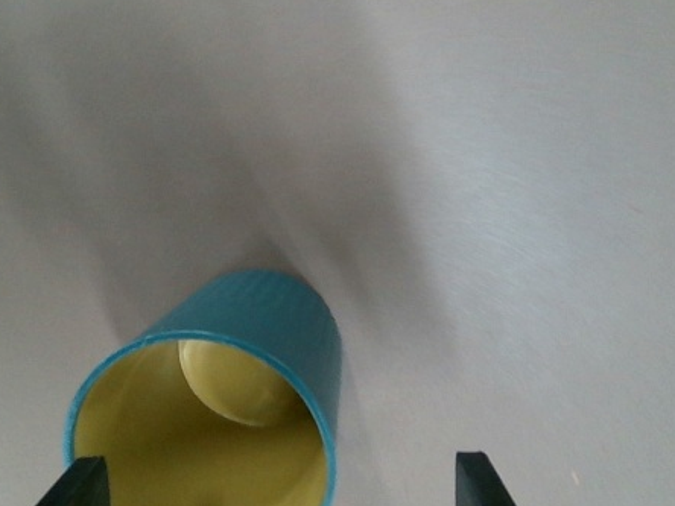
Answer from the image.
> Pixel (558, 496) or pixel (184, 324), which one's closer? Format: JSON
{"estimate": "pixel (184, 324)"}
> Pixel (257, 312) or pixel (572, 283), which one's closer? Format: JSON
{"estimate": "pixel (257, 312)"}
> Pixel (335, 418) or pixel (204, 187), which one's closer? Format: JSON
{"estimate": "pixel (335, 418)"}
> what is distance of pixel (640, 63) to the camera
(in cm) A rough figure will do. Format: JSON
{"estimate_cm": 23}
> What's the straight distance from pixel (572, 283) over to pixel (335, 418), in cm? A rough figure will do. Format: JSON
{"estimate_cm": 12}
